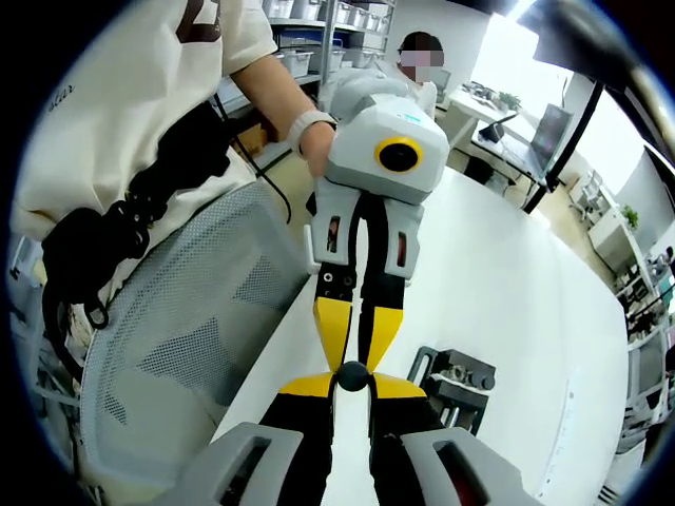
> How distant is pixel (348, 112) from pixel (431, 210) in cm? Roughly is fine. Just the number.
37
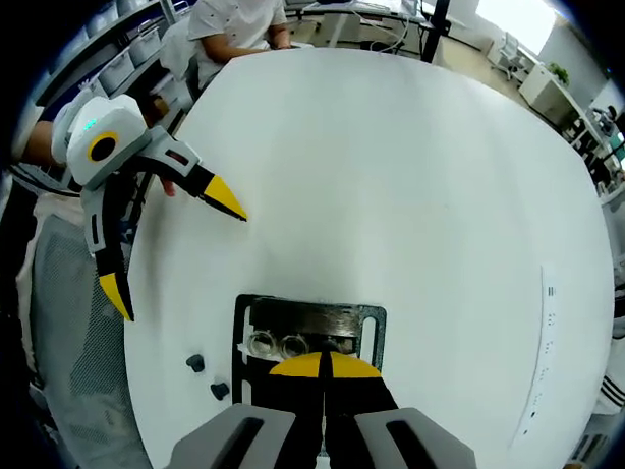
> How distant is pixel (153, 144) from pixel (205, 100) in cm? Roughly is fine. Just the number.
24
